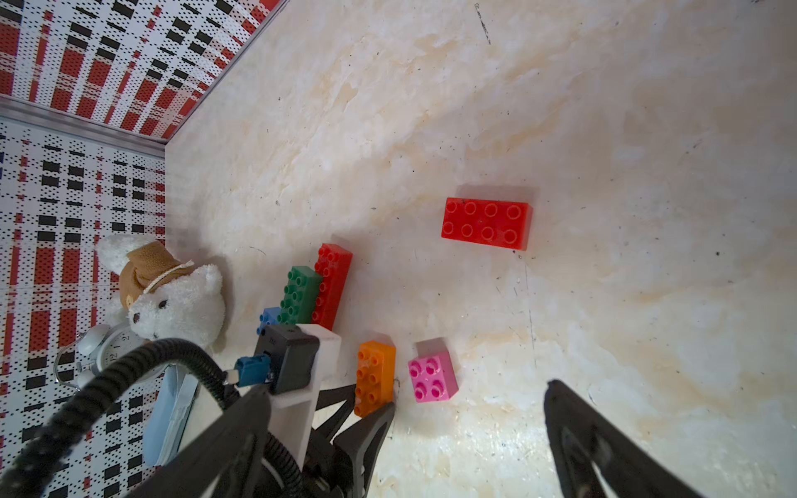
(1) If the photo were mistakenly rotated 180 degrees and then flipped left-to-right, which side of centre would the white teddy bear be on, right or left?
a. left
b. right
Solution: a
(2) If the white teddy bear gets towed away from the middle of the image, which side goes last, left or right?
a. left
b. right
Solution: b
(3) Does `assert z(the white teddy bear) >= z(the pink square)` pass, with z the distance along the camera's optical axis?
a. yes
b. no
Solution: a
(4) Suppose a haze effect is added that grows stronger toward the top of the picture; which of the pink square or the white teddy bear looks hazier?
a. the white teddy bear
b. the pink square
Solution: a
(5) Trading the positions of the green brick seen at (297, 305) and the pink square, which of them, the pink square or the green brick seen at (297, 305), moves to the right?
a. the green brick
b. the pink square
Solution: a
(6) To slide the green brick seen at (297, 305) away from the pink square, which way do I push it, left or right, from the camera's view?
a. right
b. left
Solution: b
